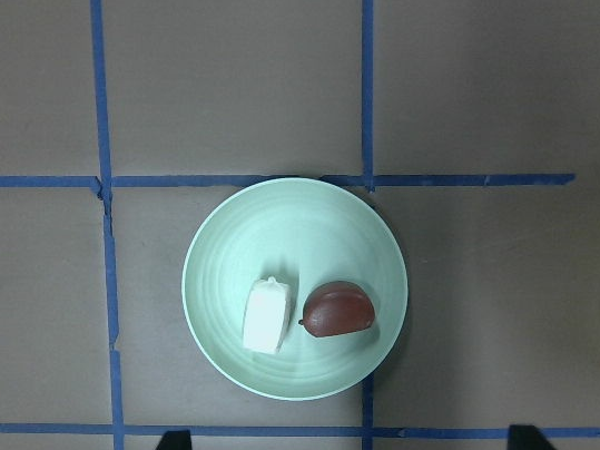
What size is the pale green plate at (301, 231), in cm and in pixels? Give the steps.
Actual span ≈ 20.0 cm
Opposite edges: (183, 289), (406, 289)
Span in the image = 406 − 183 = 223 px
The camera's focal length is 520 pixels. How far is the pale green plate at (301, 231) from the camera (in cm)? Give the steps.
Depth = focal length × actual span ÷ span in the image = 520 × 20.0 ÷ 223 = 46.6 cm
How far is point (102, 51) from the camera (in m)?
0.47
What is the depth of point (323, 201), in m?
0.46
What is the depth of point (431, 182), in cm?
47.2
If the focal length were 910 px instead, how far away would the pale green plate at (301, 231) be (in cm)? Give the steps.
Depth = focal length × actual span ÷ span in the image = 910 × 20.0 ÷ 223 = 81.6 cm
